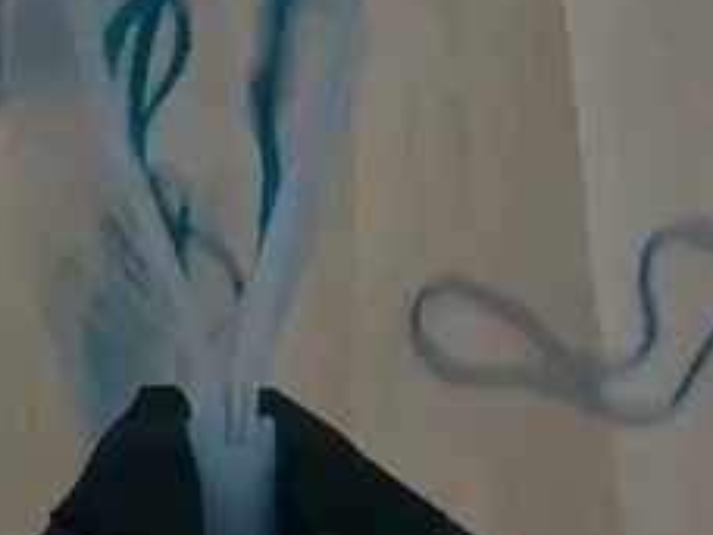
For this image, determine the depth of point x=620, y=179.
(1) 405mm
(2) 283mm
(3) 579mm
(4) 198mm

1

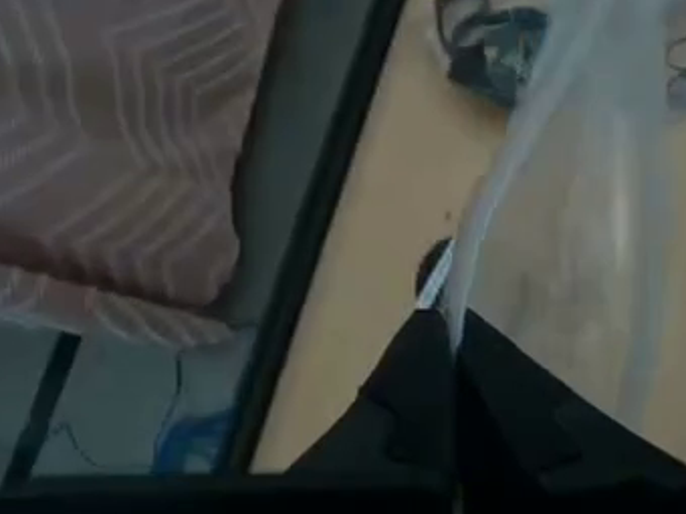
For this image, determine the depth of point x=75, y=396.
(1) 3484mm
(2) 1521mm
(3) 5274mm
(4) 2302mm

2

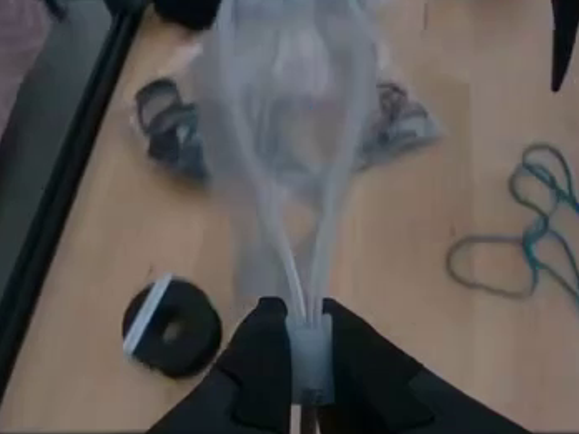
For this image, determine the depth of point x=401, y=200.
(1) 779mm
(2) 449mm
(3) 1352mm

2

